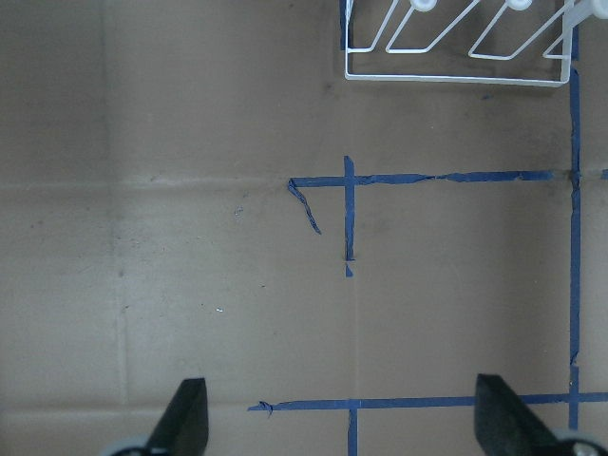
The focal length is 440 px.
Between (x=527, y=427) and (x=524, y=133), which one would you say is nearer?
(x=527, y=427)

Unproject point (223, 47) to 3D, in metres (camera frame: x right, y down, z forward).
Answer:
(-0.085, -0.186, 0.456)

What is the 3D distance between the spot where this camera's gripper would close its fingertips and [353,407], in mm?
343

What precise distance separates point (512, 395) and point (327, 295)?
0.343 metres

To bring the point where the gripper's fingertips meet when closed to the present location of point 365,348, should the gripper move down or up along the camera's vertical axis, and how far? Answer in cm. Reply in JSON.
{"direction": "down", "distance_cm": 7.0}

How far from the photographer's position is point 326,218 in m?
0.465

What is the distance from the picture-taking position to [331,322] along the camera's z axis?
1.541 ft

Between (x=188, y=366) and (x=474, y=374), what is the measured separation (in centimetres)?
30.5

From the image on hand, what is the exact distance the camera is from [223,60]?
18.00 inches

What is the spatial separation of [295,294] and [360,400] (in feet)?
0.436

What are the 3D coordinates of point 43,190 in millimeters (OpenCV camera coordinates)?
(-277, -40, 464)

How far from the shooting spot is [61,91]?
0.459 m

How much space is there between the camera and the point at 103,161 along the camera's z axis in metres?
0.462

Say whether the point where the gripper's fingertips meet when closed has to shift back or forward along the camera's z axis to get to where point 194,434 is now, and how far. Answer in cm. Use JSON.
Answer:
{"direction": "back", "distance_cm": 3.2}

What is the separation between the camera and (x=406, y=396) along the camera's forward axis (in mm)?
472

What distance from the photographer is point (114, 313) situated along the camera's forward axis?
1.543 ft

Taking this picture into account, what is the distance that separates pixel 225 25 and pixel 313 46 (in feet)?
0.304

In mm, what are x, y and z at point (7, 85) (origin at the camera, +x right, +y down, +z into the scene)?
(-312, -149, 459)

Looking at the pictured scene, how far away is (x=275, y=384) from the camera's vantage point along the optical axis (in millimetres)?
473

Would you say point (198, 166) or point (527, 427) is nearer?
point (527, 427)

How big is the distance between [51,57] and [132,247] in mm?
214

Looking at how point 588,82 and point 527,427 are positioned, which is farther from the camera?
point 588,82

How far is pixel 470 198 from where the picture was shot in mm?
463

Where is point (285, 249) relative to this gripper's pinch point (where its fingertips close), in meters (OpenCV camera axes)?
(-0.033, -0.035, 0.306)

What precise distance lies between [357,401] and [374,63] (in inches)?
14.04
